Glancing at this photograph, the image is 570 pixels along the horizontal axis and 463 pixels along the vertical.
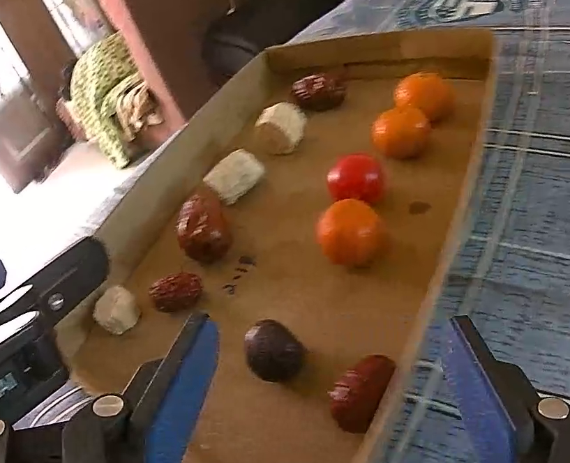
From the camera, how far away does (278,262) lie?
226 millimetres

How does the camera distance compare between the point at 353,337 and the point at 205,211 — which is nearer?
the point at 353,337

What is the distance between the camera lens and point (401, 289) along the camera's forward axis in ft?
0.615

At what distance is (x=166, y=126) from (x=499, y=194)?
170.7 cm

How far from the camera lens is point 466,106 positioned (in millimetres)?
255

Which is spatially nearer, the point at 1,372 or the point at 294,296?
the point at 1,372

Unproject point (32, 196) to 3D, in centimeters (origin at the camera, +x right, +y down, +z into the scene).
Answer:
(-175.7, -21.8, 259.8)

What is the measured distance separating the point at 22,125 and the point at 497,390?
3.370 meters

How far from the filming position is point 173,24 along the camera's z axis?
136.4 centimetres

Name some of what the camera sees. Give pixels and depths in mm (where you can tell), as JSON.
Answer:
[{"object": "dark round fruit", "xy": [273, 351], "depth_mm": 171}, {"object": "cardboard tray", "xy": [464, 189]}, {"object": "red date", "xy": [361, 391], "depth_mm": 147}]

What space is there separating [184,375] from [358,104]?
254 millimetres

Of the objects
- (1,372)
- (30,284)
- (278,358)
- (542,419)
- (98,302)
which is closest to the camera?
(542,419)

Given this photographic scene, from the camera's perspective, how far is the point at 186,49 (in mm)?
1442

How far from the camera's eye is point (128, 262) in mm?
273

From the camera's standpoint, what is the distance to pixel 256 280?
0.733 ft

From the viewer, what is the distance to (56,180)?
2.582m

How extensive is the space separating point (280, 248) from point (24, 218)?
275.6 centimetres

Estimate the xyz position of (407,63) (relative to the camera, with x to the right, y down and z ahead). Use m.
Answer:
(0.091, -0.127, 0.297)
